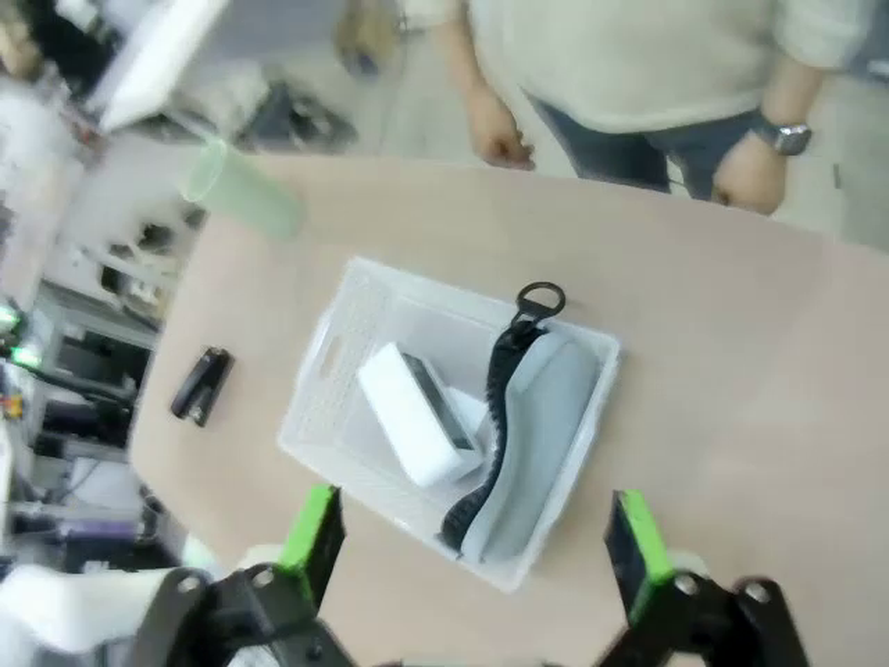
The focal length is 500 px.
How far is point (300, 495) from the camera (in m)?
0.57
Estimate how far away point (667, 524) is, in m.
0.37
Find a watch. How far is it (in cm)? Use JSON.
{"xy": [789, 136], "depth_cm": 36.8}
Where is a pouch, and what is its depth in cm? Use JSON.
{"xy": [542, 417], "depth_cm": 37.9}
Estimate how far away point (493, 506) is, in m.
0.36
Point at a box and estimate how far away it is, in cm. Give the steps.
Position in the image: (410, 417)
Edge pixels: (391, 342), (465, 475)
Apparent span = sqrt((465 - 391)^2 + (475 - 342)^2) = 152 px
True span: about 13.8 cm
Distance = focal length * true span / apparent span = 500 * 13.8 / 152 = 45.4 cm
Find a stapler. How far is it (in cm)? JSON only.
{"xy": [203, 385], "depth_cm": 65.9}
